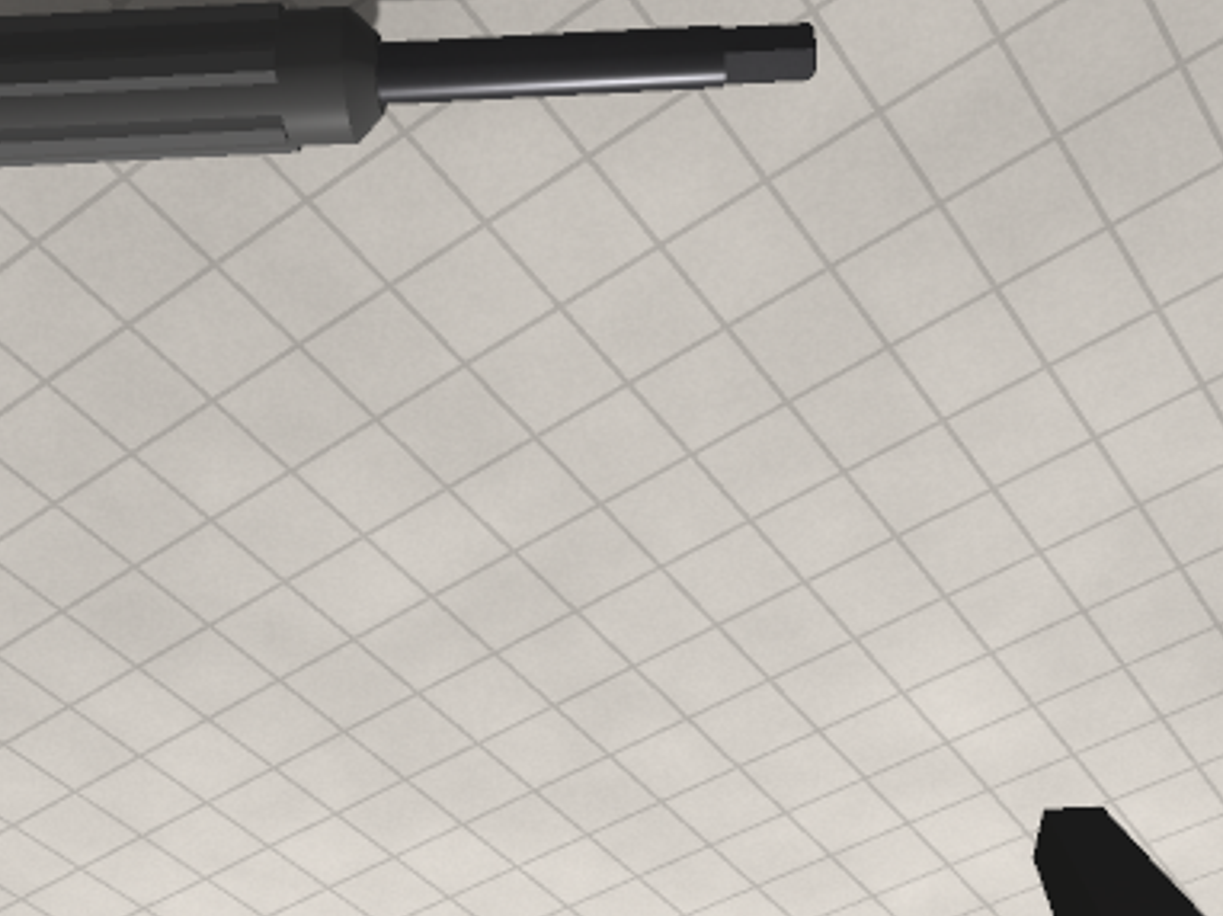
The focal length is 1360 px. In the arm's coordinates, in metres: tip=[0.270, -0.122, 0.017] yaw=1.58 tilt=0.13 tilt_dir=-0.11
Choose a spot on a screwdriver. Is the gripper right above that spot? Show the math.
Screwdriver: pixel (177, 81)
Spot straight below the gripper: (455, 239)
Gap right in the picture ≈ -0.028 m
Gap up in the picture ≈ 0.029 m
Picture right, in the arm's axes = (cos(yaw), sin(yaw)) = (cos(1.58), sin(1.58)) = (-0.009, 1.000)
Picture up, in the arm's axes = (-sin(yaw), cos(yaw)) = (-1.000, -0.009)
Move = gap right × picture right + gap up × picture up = -0.028 × (-0.009, 1.000) + 0.029 × (-1.000, -0.009) = (-0.029, -0.028) m
Goal = tip + move = (0.270, -0.122) + (-0.029, -0.028) = (0.241, -0.150) m
Length of the move = √((-0.029)² + (-0.028)²) = 0.040 m
Lined up (within 0.02 m)? 0.040 ≥ 0.02, so no
